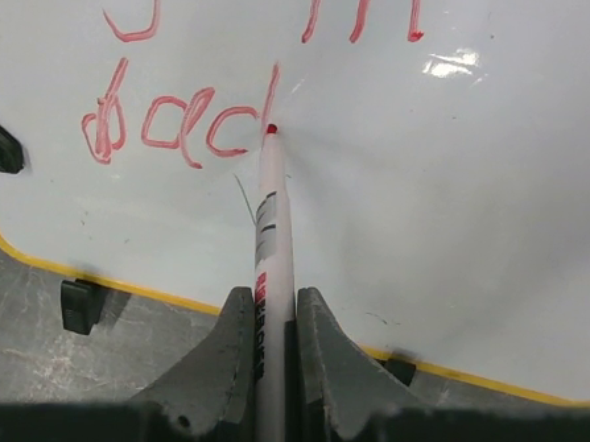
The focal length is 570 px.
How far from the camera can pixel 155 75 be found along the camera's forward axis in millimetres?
190

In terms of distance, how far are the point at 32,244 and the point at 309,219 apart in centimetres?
13.5

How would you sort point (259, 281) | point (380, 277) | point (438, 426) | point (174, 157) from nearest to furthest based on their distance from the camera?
point (438, 426) < point (259, 281) < point (174, 157) < point (380, 277)

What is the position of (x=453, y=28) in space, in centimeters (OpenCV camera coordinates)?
(4.4, -5.4, 16.1)

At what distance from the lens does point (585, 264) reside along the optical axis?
0.677 ft

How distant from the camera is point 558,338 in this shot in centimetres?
23.5

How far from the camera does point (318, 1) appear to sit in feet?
0.54

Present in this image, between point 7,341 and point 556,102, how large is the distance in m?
0.27

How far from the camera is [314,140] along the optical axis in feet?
0.64

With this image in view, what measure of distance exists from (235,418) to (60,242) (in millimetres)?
209

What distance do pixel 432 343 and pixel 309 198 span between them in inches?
3.67

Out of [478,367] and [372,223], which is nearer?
[372,223]

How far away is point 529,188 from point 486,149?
21 mm

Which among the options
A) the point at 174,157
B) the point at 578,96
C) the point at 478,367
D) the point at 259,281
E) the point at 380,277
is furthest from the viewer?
the point at 478,367

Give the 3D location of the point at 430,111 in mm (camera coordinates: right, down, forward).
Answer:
(42, -34, 179)

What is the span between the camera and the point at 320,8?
164 millimetres

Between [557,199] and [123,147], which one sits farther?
[123,147]

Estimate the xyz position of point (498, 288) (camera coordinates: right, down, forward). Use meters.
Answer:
(0.079, 0.026, 0.223)

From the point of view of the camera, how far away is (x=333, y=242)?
0.22 metres

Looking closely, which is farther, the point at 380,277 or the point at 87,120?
the point at 380,277

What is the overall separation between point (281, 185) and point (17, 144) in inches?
4.65

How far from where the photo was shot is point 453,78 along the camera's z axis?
0.559 feet

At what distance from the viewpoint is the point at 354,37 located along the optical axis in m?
0.17
